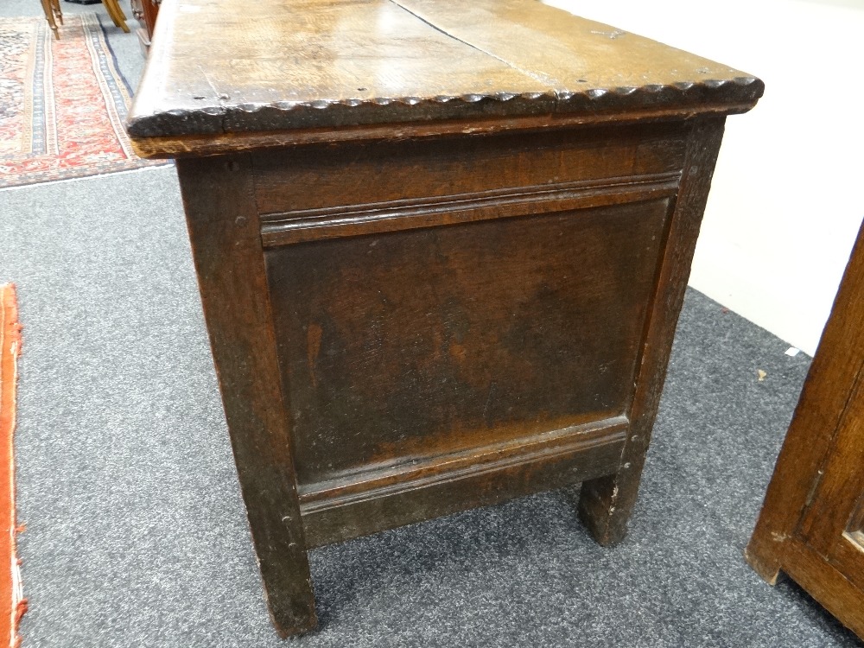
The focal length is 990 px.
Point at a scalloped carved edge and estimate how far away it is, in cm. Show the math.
Location: (433, 106)
Edges: (126, 123), (761, 89)
Apparent size = √((761 - 126)² + (123 - 89)²) = 636 px
Real size ≈ 56.0 cm
Depth = focal length × real size / apparent size = 990 × 56.0 / 636 = 87.2 cm
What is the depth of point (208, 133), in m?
0.83
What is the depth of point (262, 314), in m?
0.95
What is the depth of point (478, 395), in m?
1.11
